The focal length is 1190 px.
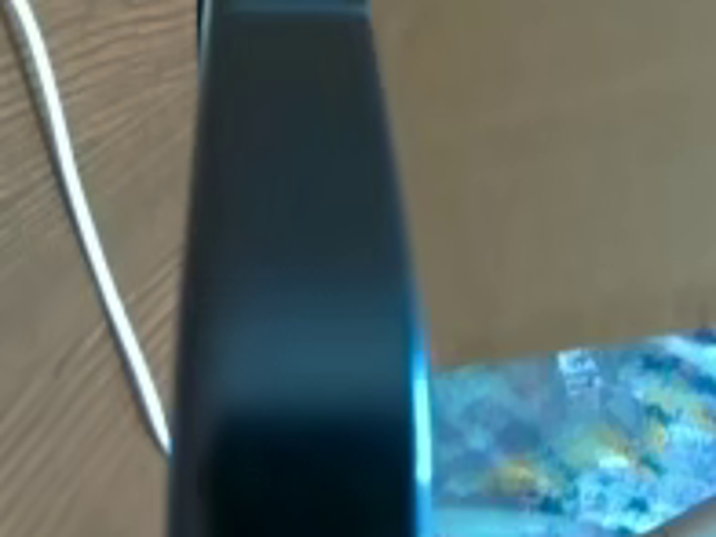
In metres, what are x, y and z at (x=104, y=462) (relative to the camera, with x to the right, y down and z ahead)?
(-0.146, 0.110, 0.670)

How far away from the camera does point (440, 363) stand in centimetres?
114.2

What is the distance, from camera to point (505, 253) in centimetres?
107.6

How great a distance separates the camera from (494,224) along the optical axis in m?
1.066

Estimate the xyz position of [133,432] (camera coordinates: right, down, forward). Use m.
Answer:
(-0.134, 0.097, 0.699)

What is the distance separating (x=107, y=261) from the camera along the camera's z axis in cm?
70.8

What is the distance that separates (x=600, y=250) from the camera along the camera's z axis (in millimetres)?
1049

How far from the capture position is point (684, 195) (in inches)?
39.71

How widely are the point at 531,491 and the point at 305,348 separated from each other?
1.171 meters

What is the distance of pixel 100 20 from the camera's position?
2.460ft

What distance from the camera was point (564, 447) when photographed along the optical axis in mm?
1164

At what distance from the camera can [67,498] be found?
0.635m

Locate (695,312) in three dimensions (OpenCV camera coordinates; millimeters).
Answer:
(280, 36, 1049)

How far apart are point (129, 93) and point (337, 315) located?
0.735 meters
